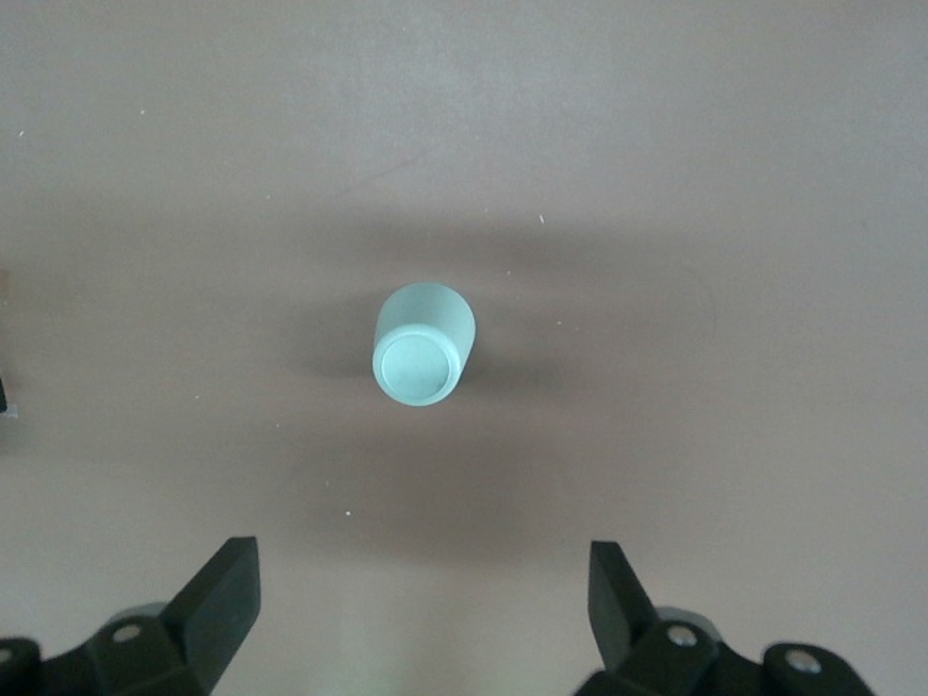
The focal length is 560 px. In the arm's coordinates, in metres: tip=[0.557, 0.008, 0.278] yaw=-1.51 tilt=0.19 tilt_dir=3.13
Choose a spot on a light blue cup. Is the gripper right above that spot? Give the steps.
Light blue cup: at (427, 326)
Spot straight below the gripper: (450, 352)
Error right in the picture ≈ -0.014 m
Error up in the picture ≈ 0.015 m
Picture right, in the arm's axes = (cos(yaw), sin(yaw)) = (cos(-1.51), sin(-1.51)) = (0.061, -0.998)
Picture up, in the arm's axes = (-sin(yaw), cos(yaw)) = (0.998, 0.061)
Move = error right * picture right + error up * picture up = -0.014 * (0.061, -0.998) + 0.015 * (0.998, 0.061) = (0.014, 0.015) m
New position = tip + move = (0.557, 0.008) + (0.014, 0.015) = (0.571, 0.023) m
Distance to move = sqrt(0.014^2 + 0.015^2) = 0.021 m
Lined up (within 0.02 m)? 0.021 >= 0.02, so no
